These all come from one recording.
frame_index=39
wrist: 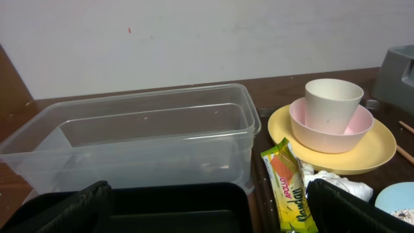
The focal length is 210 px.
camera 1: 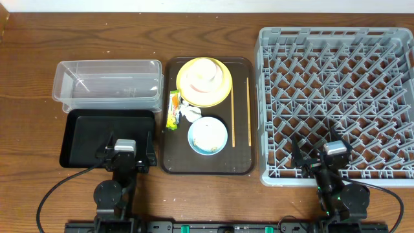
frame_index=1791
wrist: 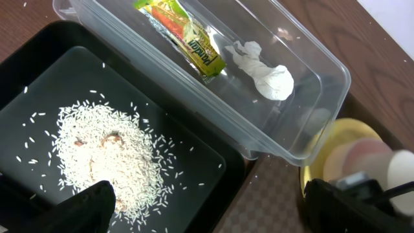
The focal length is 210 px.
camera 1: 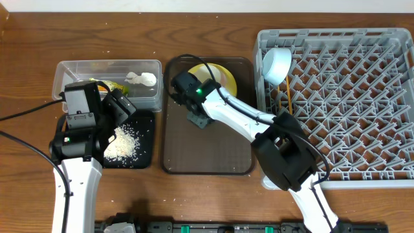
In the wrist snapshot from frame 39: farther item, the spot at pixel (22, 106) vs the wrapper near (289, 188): The spot at pixel (22, 106).
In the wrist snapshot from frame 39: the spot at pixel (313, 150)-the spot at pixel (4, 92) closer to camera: The spot at pixel (313, 150).
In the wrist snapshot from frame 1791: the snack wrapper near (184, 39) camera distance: 278mm.
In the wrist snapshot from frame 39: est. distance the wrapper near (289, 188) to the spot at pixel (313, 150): 95mm.
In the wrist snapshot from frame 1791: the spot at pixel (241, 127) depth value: 203mm.
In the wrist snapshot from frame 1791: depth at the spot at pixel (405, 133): 407mm.
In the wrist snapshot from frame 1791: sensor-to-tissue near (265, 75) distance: 283mm.
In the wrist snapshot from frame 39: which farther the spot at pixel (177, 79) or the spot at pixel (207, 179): The spot at pixel (177, 79).
